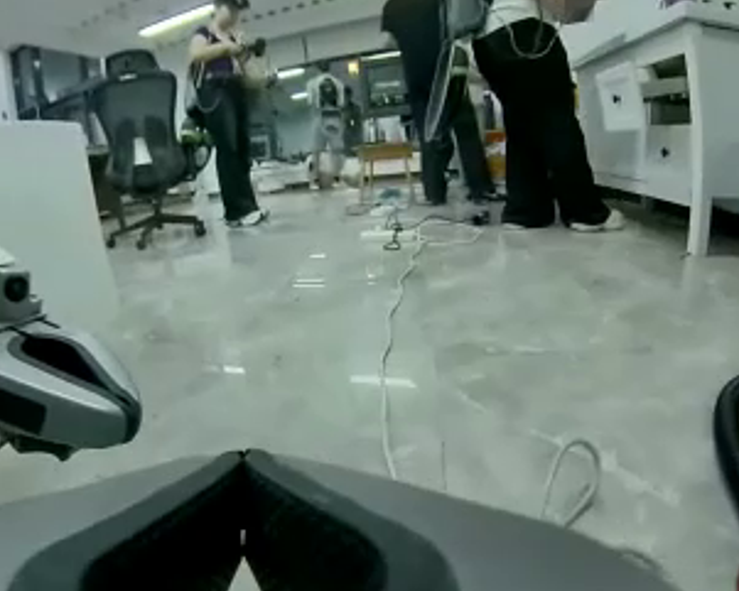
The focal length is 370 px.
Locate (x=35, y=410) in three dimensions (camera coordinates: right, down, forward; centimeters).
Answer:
(-15.0, 5.9, 12.4)

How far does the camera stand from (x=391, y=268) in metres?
1.187

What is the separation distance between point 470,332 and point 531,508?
1.368 ft

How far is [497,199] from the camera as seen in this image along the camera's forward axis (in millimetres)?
2458

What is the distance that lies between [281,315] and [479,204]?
1.891 metres

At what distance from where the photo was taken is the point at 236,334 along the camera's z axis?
766mm

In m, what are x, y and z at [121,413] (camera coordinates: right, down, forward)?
(-0.114, 0.059, 0.146)

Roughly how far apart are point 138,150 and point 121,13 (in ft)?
12.159

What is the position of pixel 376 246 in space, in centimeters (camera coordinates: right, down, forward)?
(3.2, -19.2, 148.9)

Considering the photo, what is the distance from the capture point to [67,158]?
73.3 centimetres

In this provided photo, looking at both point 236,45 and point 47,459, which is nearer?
point 47,459

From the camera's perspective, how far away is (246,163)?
7.571 ft

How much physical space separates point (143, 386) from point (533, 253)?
4.010ft

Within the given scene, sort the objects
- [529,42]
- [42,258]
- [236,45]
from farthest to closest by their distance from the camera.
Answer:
[236,45] > [529,42] > [42,258]

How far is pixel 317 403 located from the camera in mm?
544

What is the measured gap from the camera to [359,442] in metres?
0.469

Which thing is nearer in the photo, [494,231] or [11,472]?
[11,472]

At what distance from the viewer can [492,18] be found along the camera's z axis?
131.5cm

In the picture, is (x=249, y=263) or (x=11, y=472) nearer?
(x=11, y=472)

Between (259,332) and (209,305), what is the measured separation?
25.7 cm

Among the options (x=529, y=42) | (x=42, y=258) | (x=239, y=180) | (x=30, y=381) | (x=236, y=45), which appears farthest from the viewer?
(x=239, y=180)

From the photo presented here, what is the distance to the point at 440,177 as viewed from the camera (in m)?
2.478

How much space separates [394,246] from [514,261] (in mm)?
452
